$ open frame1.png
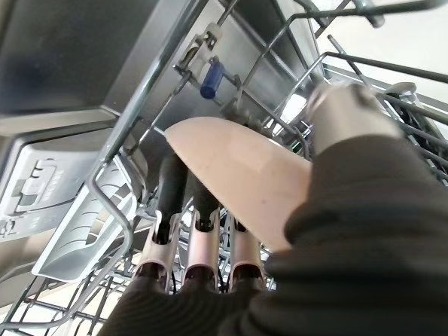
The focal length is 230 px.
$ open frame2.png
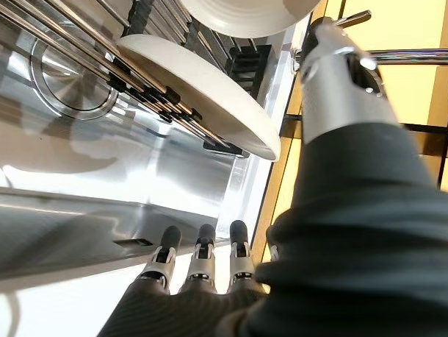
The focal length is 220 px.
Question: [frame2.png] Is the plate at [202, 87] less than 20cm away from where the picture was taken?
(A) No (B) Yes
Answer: B

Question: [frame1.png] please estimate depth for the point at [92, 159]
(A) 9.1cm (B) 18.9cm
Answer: B

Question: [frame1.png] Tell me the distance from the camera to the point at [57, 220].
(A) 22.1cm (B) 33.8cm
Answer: A

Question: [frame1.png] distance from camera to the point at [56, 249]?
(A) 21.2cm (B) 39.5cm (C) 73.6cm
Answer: A

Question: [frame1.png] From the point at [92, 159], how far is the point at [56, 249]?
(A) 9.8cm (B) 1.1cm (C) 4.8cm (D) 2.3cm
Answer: A

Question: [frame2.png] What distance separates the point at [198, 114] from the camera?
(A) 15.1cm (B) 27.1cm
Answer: B

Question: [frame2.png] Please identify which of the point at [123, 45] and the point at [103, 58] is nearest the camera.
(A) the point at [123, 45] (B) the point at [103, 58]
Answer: A

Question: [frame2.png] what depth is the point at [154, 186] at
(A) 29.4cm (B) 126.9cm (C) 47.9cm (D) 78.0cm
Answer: C

